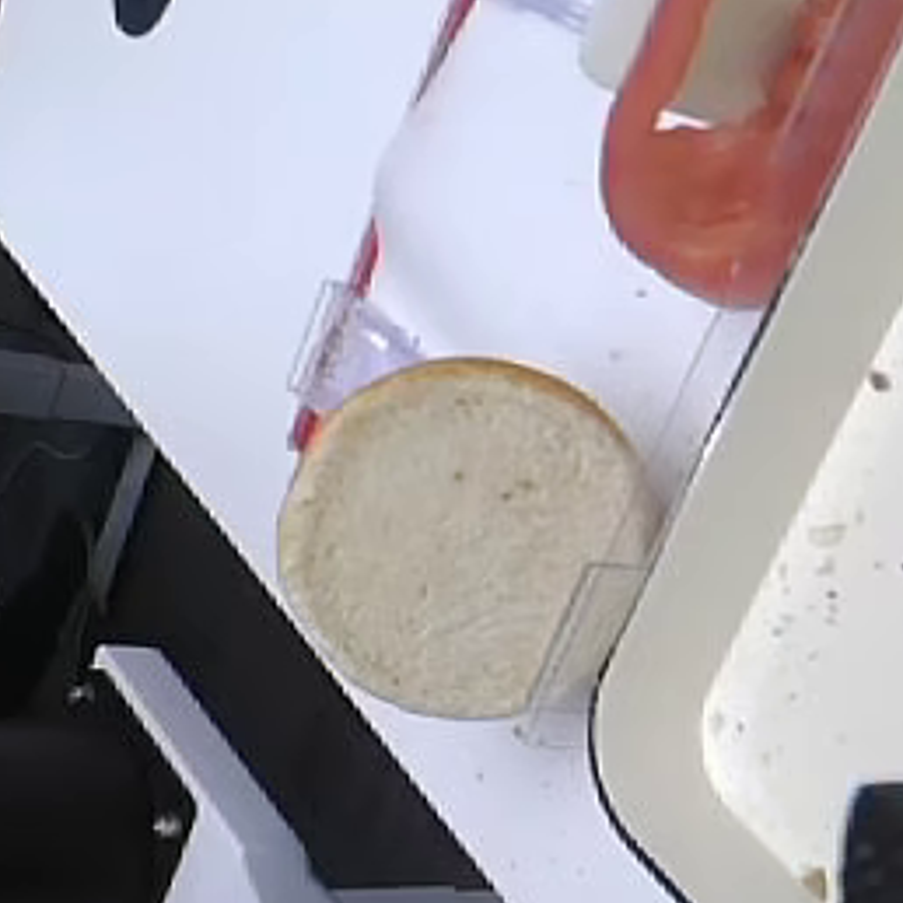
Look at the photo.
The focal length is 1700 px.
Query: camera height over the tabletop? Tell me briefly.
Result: The camera is at 29.1 centimetres.
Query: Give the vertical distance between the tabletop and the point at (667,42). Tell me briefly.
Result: It's 5.5 centimetres up.
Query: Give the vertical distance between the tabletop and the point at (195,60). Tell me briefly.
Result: It's 0.0 centimetres up.
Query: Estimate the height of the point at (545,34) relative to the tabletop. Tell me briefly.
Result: Its height is 0.0 centimetres.
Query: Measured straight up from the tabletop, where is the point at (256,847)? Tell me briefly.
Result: Its height is 1.7 centimetres.
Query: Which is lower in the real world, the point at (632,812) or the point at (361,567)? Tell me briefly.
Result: The point at (632,812) is lower.
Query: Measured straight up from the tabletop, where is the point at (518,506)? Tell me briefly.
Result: It's 4.0 centimetres up.
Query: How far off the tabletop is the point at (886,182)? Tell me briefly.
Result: Its height is 1.8 centimetres.
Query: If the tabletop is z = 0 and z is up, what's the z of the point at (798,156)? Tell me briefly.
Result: Its height is 2.6 centimetres.
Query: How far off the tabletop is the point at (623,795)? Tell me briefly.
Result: It's 2.4 centimetres up.
